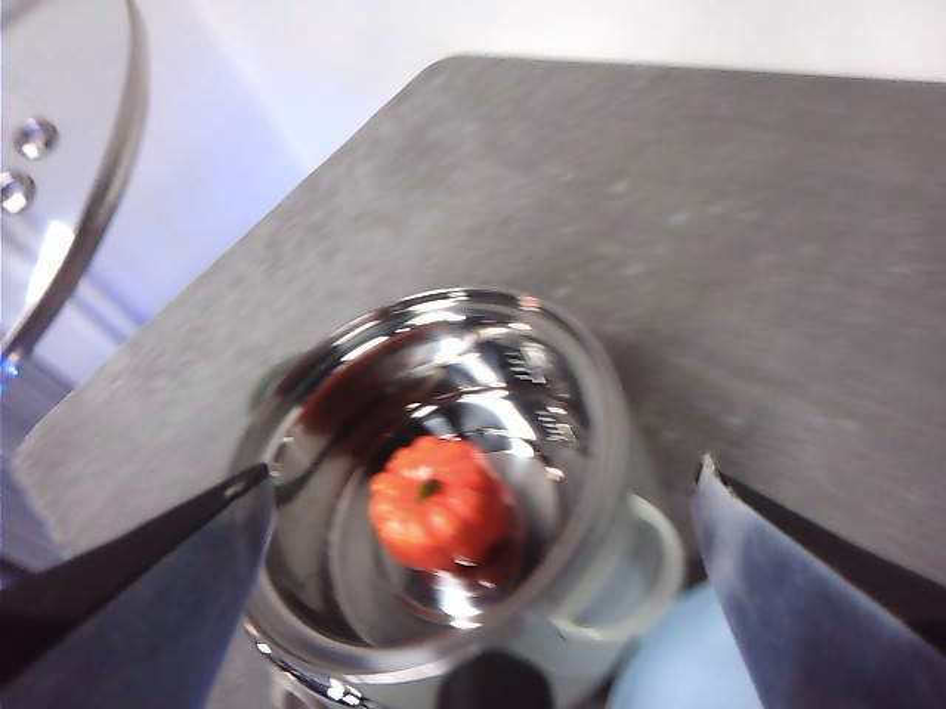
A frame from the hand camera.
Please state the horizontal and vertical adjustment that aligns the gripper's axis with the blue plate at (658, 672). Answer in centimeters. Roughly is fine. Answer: 10 centimeters right, 23 centimeters down
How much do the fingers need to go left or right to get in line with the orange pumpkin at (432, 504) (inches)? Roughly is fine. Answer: 1 inch left
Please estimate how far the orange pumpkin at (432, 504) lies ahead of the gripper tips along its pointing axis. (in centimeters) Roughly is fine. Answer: 20 centimeters
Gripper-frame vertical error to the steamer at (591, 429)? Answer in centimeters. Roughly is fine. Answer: 9 centimeters down
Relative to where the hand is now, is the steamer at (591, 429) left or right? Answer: right
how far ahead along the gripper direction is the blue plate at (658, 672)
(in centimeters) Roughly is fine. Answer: 17 centimeters
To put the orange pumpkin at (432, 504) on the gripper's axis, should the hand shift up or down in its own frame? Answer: down
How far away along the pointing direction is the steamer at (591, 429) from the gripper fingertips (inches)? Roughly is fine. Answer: 8 inches
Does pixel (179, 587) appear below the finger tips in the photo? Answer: yes
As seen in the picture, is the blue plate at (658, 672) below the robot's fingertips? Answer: yes
